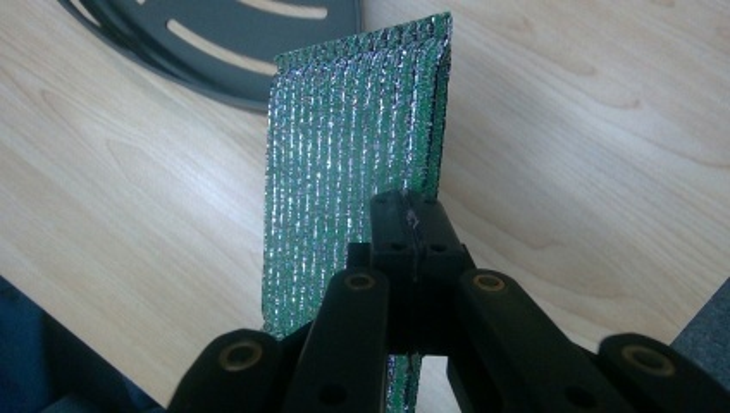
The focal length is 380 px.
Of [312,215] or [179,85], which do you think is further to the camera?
[179,85]

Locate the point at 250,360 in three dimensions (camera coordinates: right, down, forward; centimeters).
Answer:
(-1.7, 2.3, 5.6)

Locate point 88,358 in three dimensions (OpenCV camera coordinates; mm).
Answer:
(-218, 121, 294)

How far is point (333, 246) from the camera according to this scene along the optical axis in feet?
0.496

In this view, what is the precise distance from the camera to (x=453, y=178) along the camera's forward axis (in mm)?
239

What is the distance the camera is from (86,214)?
0.260 meters

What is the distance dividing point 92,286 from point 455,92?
28.2 cm

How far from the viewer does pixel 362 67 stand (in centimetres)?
13.1

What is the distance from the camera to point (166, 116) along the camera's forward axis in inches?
9.93

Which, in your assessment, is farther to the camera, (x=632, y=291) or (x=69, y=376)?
(x=69, y=376)

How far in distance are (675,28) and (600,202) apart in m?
0.112

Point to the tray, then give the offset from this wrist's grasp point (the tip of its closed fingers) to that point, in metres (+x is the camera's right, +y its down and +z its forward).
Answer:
(214, 43), offset (-0.108, -0.114, 0.134)

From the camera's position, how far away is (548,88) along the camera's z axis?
231 millimetres

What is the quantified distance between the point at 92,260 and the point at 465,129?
0.271 metres

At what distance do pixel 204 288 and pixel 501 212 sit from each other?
204 millimetres

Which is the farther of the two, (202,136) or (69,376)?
(69,376)

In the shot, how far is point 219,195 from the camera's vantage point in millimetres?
252

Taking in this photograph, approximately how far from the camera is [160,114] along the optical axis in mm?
253
